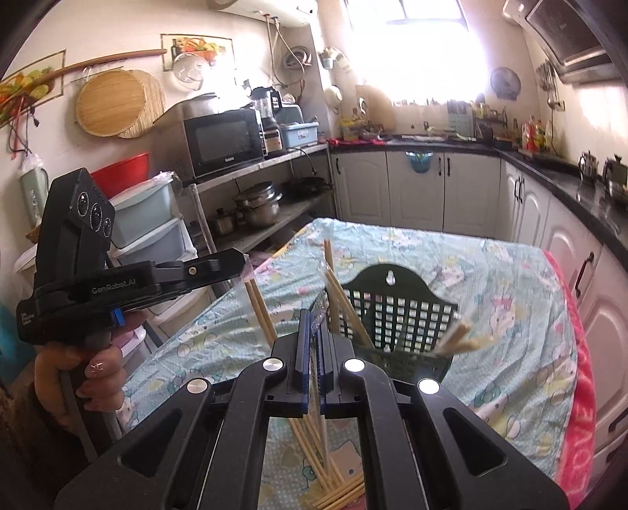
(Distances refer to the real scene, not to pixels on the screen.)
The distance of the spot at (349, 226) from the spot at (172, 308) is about 77.1 cm.
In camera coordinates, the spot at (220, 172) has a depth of 94.5 cm.
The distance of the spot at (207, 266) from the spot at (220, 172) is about 94.0 cm.
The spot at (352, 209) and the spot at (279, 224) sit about 77.1 cm from each other.
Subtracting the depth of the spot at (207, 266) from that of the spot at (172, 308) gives 72.0 cm.
